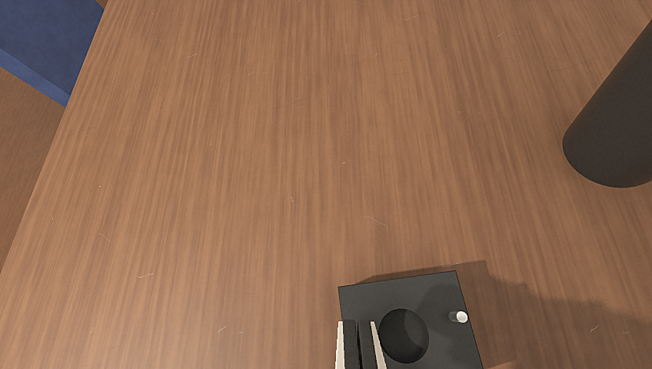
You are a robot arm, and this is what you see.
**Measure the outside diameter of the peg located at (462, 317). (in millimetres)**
approximately 5 millimeters

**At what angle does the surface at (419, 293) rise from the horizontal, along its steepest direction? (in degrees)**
approximately 0 deg

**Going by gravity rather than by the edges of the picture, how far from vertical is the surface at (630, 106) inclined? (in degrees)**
approximately 4 deg

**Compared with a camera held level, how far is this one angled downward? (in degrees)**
approximately 65 deg

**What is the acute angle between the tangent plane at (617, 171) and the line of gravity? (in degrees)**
approximately 4 deg

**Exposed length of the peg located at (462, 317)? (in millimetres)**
approximately 21 millimeters

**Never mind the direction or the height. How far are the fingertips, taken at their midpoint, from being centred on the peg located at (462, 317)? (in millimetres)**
approximately 48 millimeters

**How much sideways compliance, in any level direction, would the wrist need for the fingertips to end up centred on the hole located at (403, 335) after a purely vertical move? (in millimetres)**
approximately 21 millimeters

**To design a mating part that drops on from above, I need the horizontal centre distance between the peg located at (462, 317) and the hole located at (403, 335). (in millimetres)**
approximately 28 millimeters

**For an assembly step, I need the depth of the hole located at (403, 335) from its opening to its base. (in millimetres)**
approximately 15 millimeters

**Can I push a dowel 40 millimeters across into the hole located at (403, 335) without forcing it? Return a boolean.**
false

